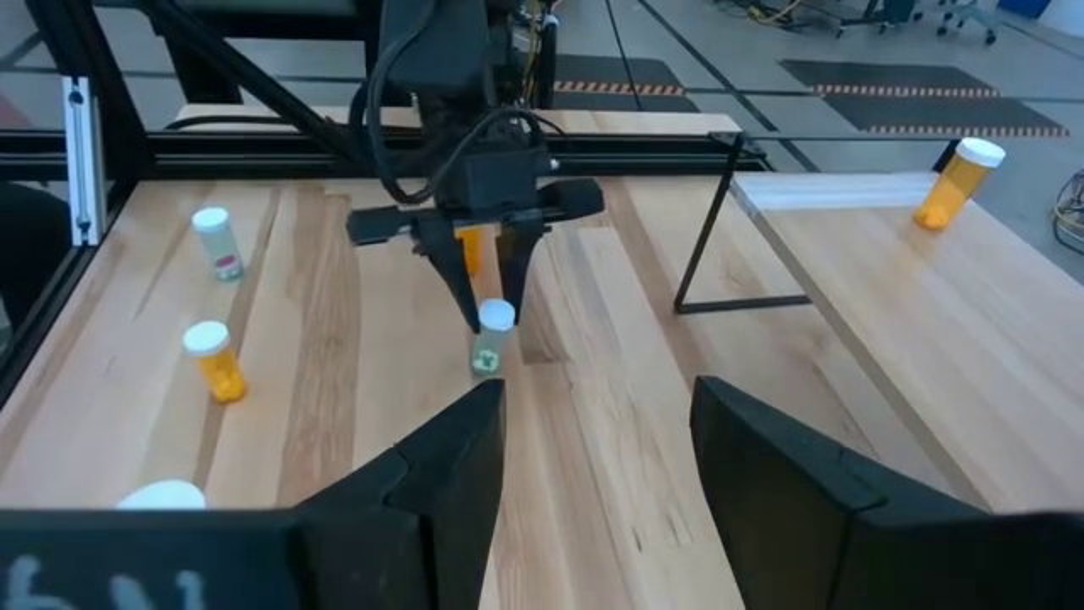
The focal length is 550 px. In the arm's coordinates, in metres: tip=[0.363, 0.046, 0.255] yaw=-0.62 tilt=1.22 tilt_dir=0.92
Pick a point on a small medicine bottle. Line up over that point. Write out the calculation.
Small medicine bottle: pixel (209, 348)
Where the gripper would land: below the image
Offset right in the image ≈ -0.222 m
Offset up in the image ≈ 0.183 m
Image right, in the arm's axes = (cos(yaw), sin(yaw)) = (cos(-0.62), sin(-0.62)) = (0.814, -0.581)
Image up, in the arm's axes = (-sin(yaw), cos(yaw)) = (0.581, 0.814)
Move = offset right × image right + offset up × image up = -0.222 × (0.814, -0.581) + 0.183 × (0.581, 0.814) = (-0.074, 0.278) m
Target = tip + move = (0.363, 0.046) + (-0.074, 0.278) = (0.289, 0.324) m
Distance to move = √((-0.074)² + 0.278²) = 0.288 m
Lined up before the move (within 0.02 m)? 0.288 ≥ 0.02, so no
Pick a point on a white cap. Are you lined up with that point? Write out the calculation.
White cap: pixel (979, 151)
Where the gripper would land: below the image
Offset right in the image ≈ 0.278 m
Offset up in the image ≈ 0.271 m
Image right, in the arm's axes = (cos(yaw), sin(yaw)) = (cos(-0.62), sin(-0.62)) = (0.814, -0.581)
Image up, in the arm's axes = (-sin(yaw), cos(yaw)) = (0.581, 0.814)
Move = offset right × image right + offset up × image up = 0.278 × (0.814, -0.581) + 0.271 × (0.581, 0.814) = (0.384, 0.059) m
Target = tip + move = (0.363, 0.046) + (0.384, 0.059) = (0.747, 0.105) m
Distance to move = √(0.384² + 0.059²) = 0.389 m
Lined up (within 0.02 m)? 0.389 ≥ 0.02, so no
